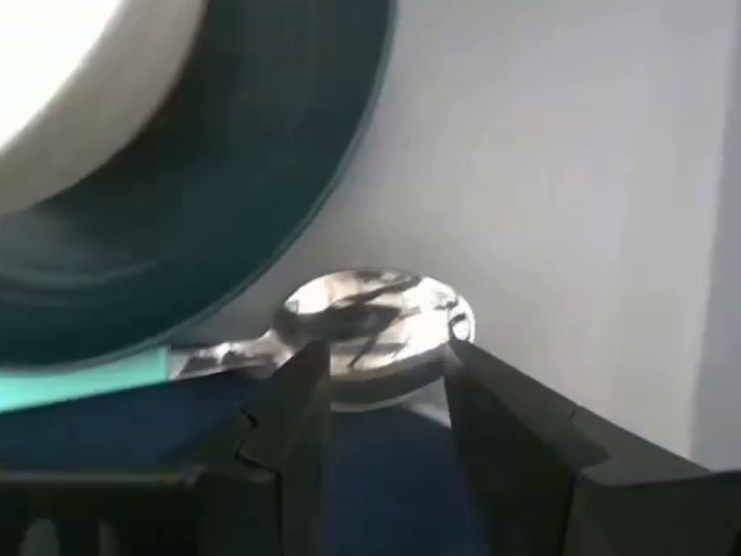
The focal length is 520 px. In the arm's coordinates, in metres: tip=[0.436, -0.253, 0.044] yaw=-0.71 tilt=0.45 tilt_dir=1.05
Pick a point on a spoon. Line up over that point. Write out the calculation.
Spoon: pixel (385, 315)
Spot straight below the gripper: (388, 347)
Offset right in the image: about -0.001 m
Offset up in the image: about 0.009 m
Image right, in the arm's axes = (cos(yaw), sin(yaw)) = (cos(-0.71), sin(-0.71)) = (0.758, -0.652)
Image up, in the arm's axes = (-sin(yaw), cos(yaw)) = (0.652, 0.758)
Move = offset right * image right + offset up * image up = -0.001 * (0.758, -0.652) + 0.009 * (0.652, 0.758) = (0.005, 0.007) m
New position = tip + move = (0.436, -0.253) + (0.005, 0.007) = (0.441, -0.246) m
Length of the move = sqrt(0.005^2 + 0.007^2) = 0.009 m
Lined up to begin with (within 0.02 m)? 0.009 < 0.02, so yes
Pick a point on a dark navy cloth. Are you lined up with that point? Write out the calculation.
Dark navy cloth: pixel (398, 505)
Spot straight below the gripper: (388, 347)
Offset right in the image: about 0.002 m
Offset up in the image: about -0.041 m
Image right, in the arm's axes = (cos(yaw), sin(yaw)) = (cos(-0.71), sin(-0.71)) = (0.758, -0.652)
Image up, in the arm's axes = (-sin(yaw), cos(yaw)) = (0.652, 0.758)
Move = offset right * image right + offset up * image up = 0.002 * (0.758, -0.652) + (-0.041) * (0.652, 0.758) = (-0.025, -0.032) m
New position = tip + move = (0.436, -0.253) + (-0.025, -0.032) = (0.411, -0.285) m
Length of the move = sqrt((-0.025)^2 + (-0.032)^2) = 0.041 m
Lined up (within 0.02 m)? 0.041 >= 0.02, so no
